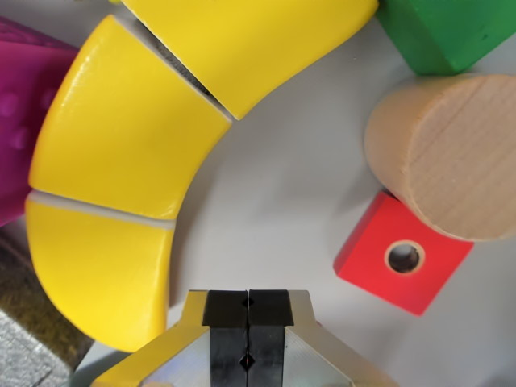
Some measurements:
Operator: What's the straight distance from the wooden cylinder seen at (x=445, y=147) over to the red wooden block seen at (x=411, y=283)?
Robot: It comes to 6.6 centimetres.
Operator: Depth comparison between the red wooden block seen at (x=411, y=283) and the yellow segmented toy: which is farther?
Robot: The more distant is the red wooden block.
